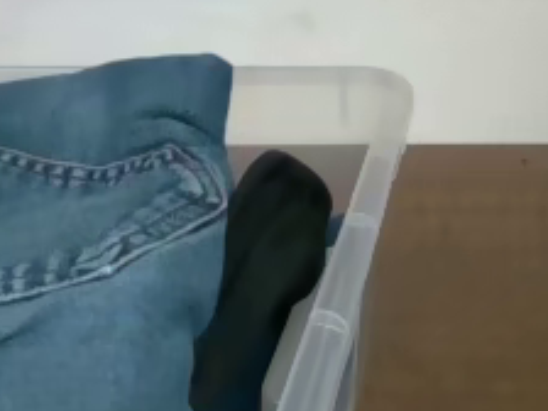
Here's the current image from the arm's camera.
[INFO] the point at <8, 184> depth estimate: 323 mm
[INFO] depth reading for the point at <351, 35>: 592 mm
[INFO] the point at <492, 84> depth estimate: 592 mm
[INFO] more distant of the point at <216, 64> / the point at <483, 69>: The point at <483, 69>
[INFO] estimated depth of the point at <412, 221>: 514 mm
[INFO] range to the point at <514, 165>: 578 mm
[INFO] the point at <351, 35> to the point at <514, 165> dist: 151 mm
